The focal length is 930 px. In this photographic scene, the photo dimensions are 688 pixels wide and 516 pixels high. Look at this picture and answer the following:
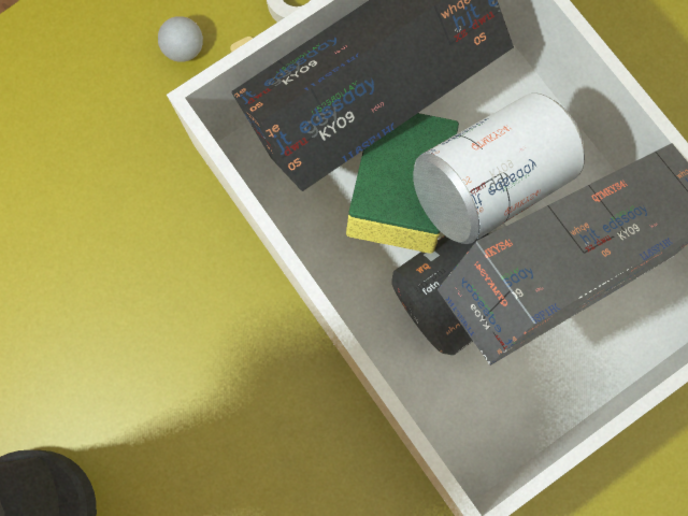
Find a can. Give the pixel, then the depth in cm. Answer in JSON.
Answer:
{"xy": [499, 167], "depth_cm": 65.0}

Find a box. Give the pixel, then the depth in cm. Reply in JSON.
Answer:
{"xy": [367, 79], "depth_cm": 69.5}

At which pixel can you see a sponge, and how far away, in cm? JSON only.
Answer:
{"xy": [393, 187], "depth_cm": 72.2}

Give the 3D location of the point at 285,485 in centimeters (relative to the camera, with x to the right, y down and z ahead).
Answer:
(-4.8, 18.8, 76.9)

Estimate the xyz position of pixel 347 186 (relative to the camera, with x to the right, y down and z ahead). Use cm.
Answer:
(0.3, -6.3, 81.9)

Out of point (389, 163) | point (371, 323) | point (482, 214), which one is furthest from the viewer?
point (371, 323)

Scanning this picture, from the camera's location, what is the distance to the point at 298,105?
0.68 m

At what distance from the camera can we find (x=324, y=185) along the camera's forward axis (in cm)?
82.0

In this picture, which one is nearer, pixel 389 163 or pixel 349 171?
pixel 389 163

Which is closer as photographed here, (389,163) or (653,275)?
(389,163)

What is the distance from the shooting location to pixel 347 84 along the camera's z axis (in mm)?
690

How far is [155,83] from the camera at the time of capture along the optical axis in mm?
847

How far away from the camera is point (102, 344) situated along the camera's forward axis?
2.616 feet

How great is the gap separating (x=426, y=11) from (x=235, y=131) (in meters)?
0.22

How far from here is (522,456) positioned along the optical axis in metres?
0.77

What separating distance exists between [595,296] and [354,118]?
0.22 metres

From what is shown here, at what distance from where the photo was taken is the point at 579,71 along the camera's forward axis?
2.495ft

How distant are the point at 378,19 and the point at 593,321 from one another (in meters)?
0.31

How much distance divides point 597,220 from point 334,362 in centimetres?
26.2

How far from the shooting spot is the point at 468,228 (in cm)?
65.9
